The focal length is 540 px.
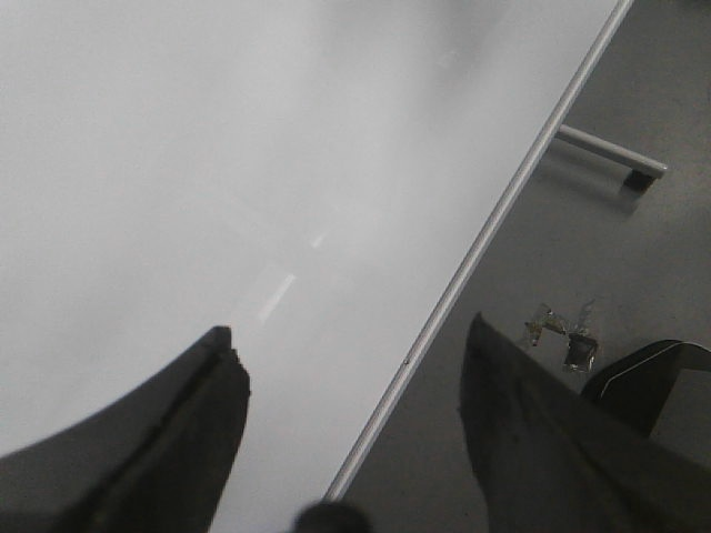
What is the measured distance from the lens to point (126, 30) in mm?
260

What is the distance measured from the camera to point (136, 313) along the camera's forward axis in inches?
11.31

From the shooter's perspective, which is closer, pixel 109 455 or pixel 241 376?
pixel 109 455

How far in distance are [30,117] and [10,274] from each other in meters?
0.071

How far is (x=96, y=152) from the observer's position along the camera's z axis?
10.22 inches

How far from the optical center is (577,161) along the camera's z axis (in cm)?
114.0

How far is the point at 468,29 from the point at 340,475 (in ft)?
1.145

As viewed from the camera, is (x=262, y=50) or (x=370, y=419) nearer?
(x=262, y=50)

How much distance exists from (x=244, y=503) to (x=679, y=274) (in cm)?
95.8

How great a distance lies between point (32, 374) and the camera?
262mm

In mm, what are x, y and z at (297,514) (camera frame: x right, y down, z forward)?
(-41, 190, 381)

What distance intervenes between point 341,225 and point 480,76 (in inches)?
6.78

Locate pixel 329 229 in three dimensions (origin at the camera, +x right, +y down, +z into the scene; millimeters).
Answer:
(-18, -8, 363)

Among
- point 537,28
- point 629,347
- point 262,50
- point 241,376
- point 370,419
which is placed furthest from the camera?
point 629,347

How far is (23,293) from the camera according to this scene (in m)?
0.252

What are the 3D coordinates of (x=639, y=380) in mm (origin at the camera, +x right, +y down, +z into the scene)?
(448, 219, 870)

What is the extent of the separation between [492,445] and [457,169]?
35.1cm

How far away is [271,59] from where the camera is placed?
312 mm

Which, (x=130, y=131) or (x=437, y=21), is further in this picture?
(x=437, y=21)

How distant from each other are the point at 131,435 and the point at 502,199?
1.396ft

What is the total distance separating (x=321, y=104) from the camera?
341 millimetres

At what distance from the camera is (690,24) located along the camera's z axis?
1.204m

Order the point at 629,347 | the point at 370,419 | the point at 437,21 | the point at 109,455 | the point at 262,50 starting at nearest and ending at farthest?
the point at 109,455 < the point at 262,50 < the point at 437,21 < the point at 370,419 < the point at 629,347
